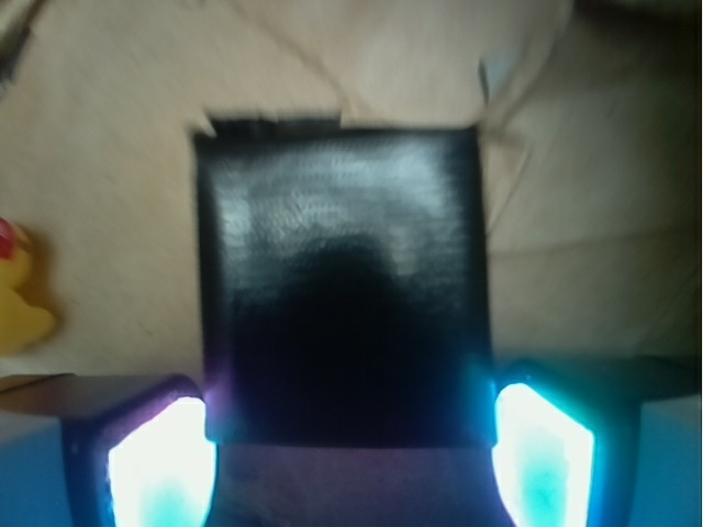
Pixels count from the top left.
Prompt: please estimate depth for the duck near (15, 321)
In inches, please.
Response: 3 in

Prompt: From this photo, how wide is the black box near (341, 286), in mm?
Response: 61 mm

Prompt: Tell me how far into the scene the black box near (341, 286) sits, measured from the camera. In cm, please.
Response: 8 cm

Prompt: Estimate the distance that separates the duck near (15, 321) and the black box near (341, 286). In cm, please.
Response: 7 cm

